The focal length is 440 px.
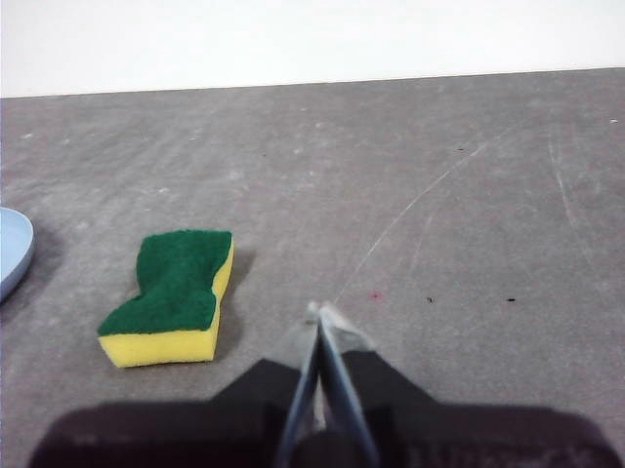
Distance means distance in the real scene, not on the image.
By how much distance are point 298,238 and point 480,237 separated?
150mm

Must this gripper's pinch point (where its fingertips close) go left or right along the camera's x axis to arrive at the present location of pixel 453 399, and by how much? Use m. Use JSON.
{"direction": "right", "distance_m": 0.072}

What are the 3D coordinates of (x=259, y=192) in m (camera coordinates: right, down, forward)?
(-0.062, -0.041, 0.448)

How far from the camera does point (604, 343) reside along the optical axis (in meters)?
0.261

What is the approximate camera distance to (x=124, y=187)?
18.86 inches

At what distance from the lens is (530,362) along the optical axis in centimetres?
25.5

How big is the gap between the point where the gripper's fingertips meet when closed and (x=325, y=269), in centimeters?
20.5

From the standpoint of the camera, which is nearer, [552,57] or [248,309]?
[248,309]

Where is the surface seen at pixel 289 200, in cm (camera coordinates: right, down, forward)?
(-3.0, -3.2, 43.0)

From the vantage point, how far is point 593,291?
0.298m

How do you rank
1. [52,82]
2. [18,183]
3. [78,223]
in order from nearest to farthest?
1. [78,223]
2. [18,183]
3. [52,82]

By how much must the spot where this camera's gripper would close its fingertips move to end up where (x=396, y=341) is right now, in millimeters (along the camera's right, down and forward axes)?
(48, 42, 141)

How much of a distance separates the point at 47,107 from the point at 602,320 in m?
0.842

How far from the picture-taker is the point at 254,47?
0.733 m

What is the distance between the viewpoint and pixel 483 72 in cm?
72.1

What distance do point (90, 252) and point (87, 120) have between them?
0.386 meters

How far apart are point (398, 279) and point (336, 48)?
20.63 inches

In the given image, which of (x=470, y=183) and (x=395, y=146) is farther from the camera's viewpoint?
(x=395, y=146)

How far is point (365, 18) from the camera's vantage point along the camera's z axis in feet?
2.269

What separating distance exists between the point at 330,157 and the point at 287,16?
33.1 centimetres

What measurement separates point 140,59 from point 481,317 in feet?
2.377

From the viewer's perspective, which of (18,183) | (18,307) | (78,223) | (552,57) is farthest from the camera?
(552,57)

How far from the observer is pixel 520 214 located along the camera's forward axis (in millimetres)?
379

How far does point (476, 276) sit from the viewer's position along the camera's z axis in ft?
1.043

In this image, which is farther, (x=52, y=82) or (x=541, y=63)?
(x=52, y=82)

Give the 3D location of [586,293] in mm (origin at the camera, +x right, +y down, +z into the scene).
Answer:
(178, 41, 295)

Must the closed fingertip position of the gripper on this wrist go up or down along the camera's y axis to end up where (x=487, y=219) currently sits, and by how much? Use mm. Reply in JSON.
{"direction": "up", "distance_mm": 37}
